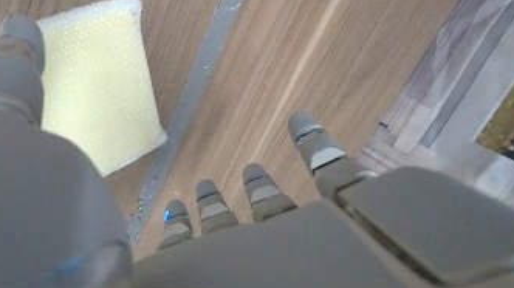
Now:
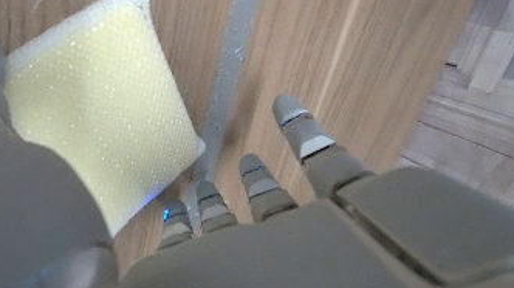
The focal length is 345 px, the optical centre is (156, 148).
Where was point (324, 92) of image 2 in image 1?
[273, 120]
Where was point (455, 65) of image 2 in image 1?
[387, 126]
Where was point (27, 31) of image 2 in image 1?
[43, 10]
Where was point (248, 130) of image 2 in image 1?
[208, 135]
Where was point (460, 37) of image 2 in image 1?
[393, 104]
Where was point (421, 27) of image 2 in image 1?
[361, 87]
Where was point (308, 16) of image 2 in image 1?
[268, 54]
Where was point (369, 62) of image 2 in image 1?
[314, 105]
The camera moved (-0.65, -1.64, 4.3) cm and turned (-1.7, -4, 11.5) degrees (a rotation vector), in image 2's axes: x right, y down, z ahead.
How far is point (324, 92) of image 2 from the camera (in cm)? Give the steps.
In image 1: (273, 120)
Lens distortion: small
Corrected for the turn = (273, 120) rotated by (1.7, 4, -11.5) degrees = (292, 83)
Disparity in x = 292 - 324 = -32 px
Pixels from centre = 292 - 156 = 136 px
Depth = (focal length * move right - pixels from centre * move ahead) / disparity = (345 * (-0.65) - 136 * 4.3) / (-32) = (-224.25 - 584.8) / (-32) = -809.05 / (-32) = 25.3 cm
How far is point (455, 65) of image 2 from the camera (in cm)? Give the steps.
In image 1: (387, 126)
Lens distortion: small, but non-square pixels can throw off triangulation
Estimated depth ≈ 32.5 cm
